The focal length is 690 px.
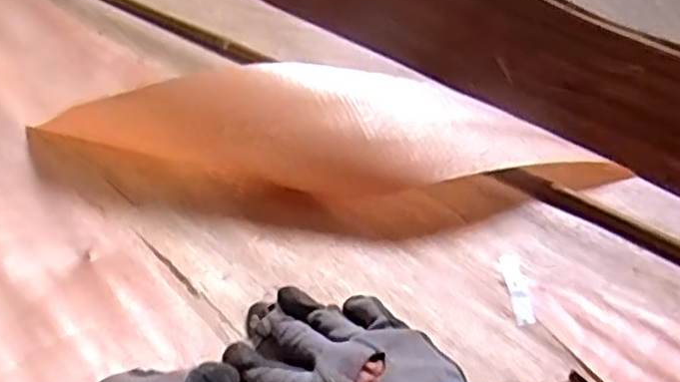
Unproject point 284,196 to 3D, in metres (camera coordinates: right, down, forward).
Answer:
(-0.046, 0.005, 0.560)

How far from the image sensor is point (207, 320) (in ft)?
1.61

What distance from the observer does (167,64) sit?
68.2cm

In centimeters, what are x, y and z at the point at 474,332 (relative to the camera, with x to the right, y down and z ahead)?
(9.7, 10.2, 49.5)

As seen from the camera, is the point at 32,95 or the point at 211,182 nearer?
the point at 211,182

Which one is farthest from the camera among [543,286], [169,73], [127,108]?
[169,73]

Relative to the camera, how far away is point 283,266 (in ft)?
1.72

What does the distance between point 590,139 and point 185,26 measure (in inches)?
37.98

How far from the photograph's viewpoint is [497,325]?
498mm

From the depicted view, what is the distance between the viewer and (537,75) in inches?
53.69

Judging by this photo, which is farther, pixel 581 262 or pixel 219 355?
pixel 581 262

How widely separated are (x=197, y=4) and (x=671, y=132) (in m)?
0.93

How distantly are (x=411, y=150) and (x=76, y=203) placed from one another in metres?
0.27

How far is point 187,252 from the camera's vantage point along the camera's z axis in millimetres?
529

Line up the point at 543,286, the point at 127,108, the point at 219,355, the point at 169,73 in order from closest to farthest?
the point at 219,355 < the point at 543,286 < the point at 127,108 < the point at 169,73

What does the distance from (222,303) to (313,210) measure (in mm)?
111

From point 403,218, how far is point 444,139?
0.07 metres

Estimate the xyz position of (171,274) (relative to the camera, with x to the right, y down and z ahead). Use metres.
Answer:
(-0.127, 0.063, 0.515)

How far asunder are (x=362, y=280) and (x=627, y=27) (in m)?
0.88

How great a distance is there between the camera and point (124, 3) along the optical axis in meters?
0.75

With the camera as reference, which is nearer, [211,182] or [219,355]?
[219,355]

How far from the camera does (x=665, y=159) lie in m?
1.33

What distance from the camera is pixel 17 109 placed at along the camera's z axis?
61.7 cm
